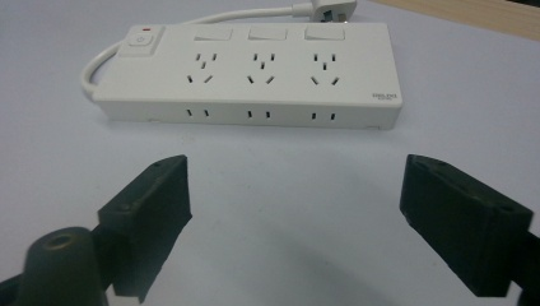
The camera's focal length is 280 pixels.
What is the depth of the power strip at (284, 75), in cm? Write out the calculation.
Actual span ≈ 21.0 cm
Edges: (103, 75), (396, 75)
Apparent span = 396 - 103 = 293 px
Depth = focal length * actual span / apparent span = 280 * 21.0 / 293 = 20.1 cm
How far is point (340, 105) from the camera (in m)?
0.177
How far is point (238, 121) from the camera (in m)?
0.197
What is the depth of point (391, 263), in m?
0.146
